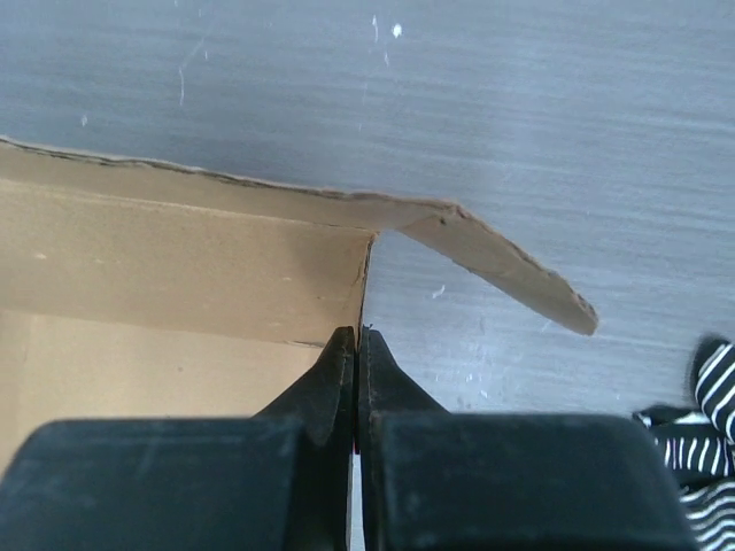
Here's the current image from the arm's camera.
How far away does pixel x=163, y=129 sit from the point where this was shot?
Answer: Around 35.8 cm.
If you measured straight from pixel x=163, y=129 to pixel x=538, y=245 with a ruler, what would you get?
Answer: The distance is about 31.2 cm.
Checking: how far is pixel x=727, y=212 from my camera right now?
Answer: 35.5 cm.
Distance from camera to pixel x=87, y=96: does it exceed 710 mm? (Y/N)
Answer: N
